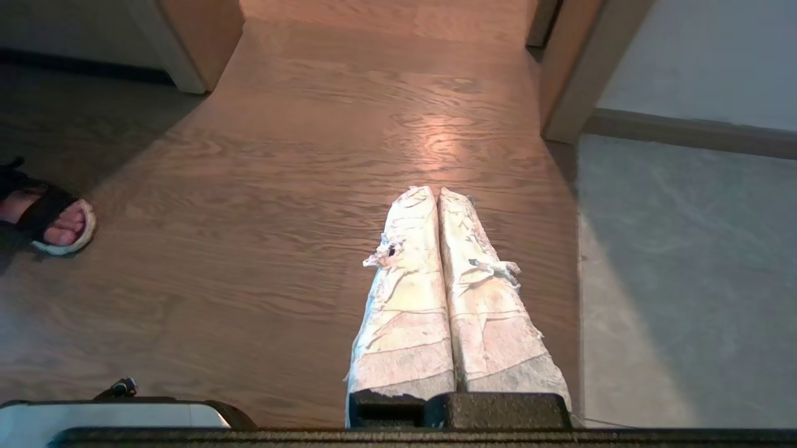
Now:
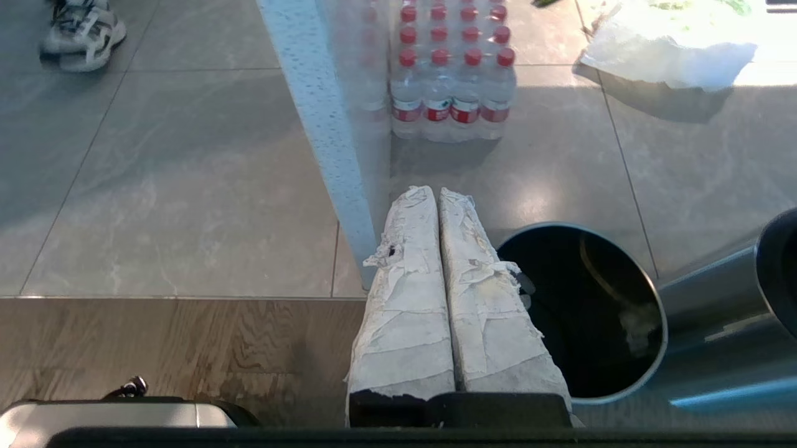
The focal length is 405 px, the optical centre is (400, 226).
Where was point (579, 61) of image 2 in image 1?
out of view
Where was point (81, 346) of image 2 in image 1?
[248, 318]
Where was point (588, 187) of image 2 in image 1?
out of view
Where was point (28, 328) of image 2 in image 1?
[211, 280]
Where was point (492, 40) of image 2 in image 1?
out of view
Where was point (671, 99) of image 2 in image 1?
out of view
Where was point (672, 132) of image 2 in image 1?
out of view
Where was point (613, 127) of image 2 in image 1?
out of view
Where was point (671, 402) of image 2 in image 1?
out of view
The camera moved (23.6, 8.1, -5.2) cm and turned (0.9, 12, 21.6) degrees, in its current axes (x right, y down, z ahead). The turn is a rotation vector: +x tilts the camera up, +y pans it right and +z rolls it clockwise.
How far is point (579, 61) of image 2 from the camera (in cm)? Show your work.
Same point in image 1: out of view, so can't triangulate
Depth ~ 102.4 cm
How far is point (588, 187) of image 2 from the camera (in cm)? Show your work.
Same point in image 1: out of view, so can't triangulate
Depth ~ 84.8 cm
